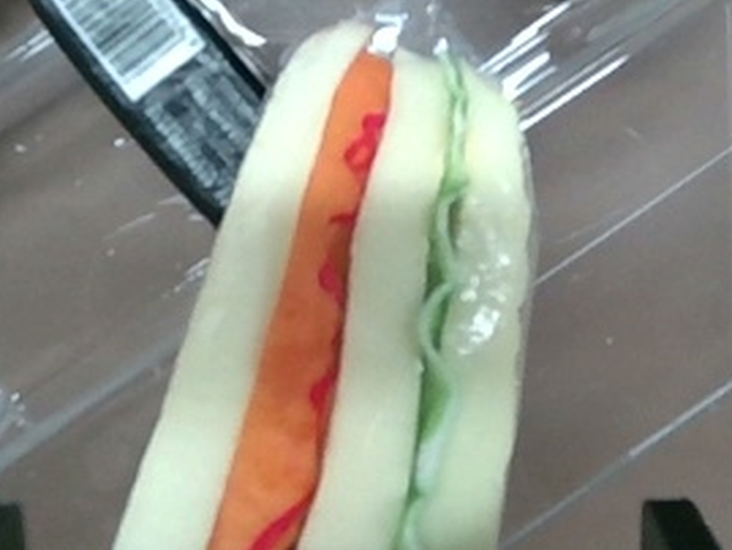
[INFO] the point at (77, 164) z-depth (cm): 35.9
[INFO] lens-to-point at (632, 496) distance (cm): 38.3
[INFO] the point at (131, 213) distance from lens (cm): 36.2
[INFO] depth at the point at (208, 295) (cm): 16.7
[INFO] the point at (235, 211)–the point at (131, 213) distance (cm): 19.7
[INFO] far object the point at (235, 211) vs the point at (700, 426): point at (700, 426)
[INFO] range to the point at (545, 118) (cm): 22.3
